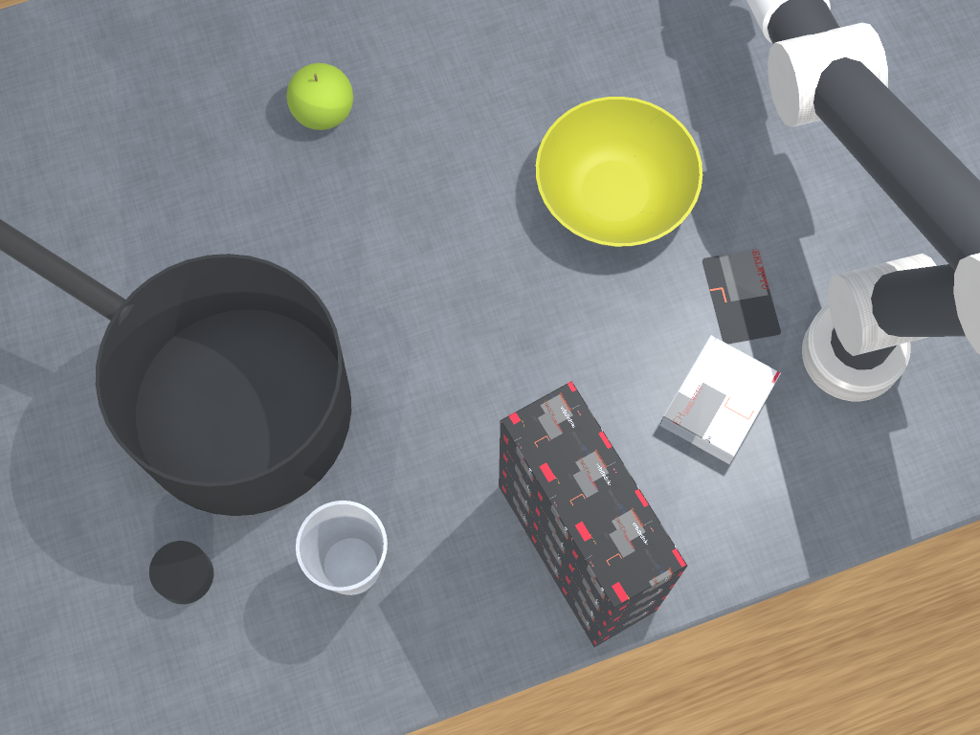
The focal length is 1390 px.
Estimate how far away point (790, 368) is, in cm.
125.2
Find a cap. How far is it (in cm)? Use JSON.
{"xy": [181, 572], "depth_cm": 116.7}
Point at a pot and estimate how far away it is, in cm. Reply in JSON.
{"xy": [214, 376], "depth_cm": 124.5}
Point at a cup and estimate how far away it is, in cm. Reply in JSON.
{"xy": [342, 546], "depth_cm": 119.4}
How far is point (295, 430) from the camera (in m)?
1.228
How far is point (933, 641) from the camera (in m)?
2.090
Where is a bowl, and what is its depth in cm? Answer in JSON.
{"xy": [618, 171], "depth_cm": 131.2}
